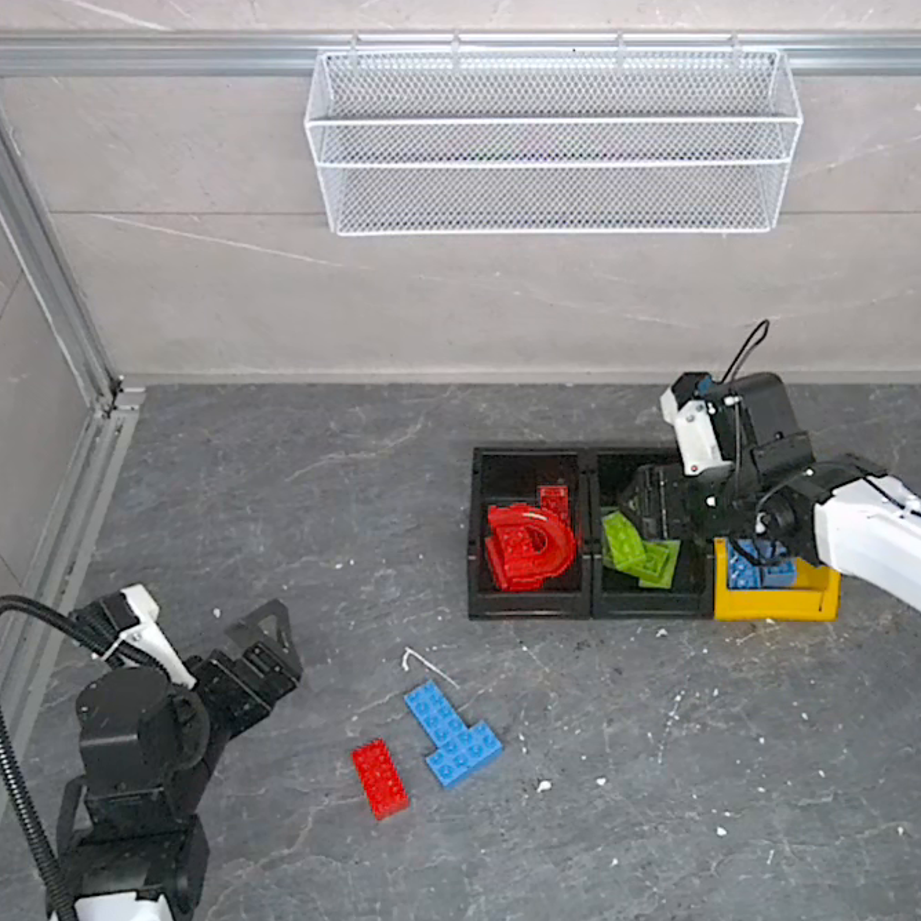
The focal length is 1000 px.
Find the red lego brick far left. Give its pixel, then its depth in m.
(382, 782), 0.894 m
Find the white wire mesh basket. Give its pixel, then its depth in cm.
(668, 150), 90.3 cm
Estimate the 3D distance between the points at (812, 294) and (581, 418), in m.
0.31
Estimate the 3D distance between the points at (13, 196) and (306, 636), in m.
0.54
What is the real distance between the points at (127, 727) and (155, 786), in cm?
4.7
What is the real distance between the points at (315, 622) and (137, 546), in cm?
22.7
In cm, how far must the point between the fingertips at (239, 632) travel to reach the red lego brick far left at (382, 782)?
18.8
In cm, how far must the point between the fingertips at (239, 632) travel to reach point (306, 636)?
16.8
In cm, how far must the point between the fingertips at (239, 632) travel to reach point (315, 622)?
17.6
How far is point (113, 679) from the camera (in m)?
0.66
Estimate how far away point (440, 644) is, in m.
1.00
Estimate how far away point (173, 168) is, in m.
1.04
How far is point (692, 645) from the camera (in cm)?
100.1
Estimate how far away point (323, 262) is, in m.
1.14
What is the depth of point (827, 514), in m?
0.69
